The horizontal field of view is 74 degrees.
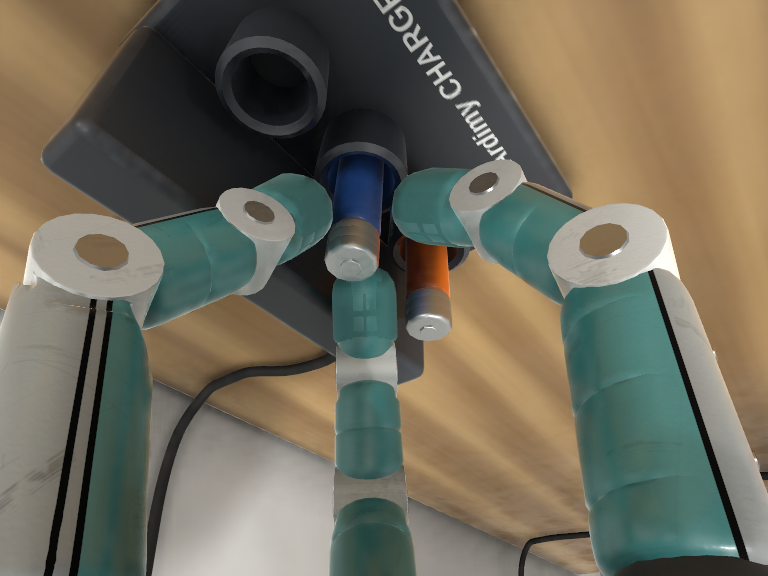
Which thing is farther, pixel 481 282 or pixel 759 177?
pixel 481 282

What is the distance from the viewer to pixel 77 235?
0.075m

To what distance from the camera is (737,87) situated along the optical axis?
0.158 meters

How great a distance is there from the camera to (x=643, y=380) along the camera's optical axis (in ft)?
0.200

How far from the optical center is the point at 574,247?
3.20 inches

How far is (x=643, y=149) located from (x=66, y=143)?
171mm

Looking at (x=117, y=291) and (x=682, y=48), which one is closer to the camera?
(x=117, y=291)

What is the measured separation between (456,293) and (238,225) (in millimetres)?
156

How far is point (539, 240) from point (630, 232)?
1.5cm

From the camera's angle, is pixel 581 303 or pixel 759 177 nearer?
pixel 581 303

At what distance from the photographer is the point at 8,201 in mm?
202

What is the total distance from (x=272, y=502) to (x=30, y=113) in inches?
11.00

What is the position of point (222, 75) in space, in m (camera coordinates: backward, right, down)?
(-0.126, -0.040, -0.052)

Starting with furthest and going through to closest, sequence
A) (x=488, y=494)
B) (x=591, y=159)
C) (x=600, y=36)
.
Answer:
(x=488, y=494)
(x=591, y=159)
(x=600, y=36)

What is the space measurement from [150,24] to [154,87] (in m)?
0.024

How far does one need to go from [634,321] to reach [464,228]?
0.050 meters

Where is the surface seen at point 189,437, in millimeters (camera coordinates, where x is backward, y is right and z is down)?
(-322, -122, 94)

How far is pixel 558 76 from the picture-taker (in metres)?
0.157

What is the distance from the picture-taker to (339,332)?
0.139 metres

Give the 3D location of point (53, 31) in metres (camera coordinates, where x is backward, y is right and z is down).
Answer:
(-0.150, -0.097, -0.075)

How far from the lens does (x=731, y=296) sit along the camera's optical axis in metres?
0.236

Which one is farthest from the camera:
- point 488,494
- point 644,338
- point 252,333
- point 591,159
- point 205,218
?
point 488,494

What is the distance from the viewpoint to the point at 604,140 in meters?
0.174
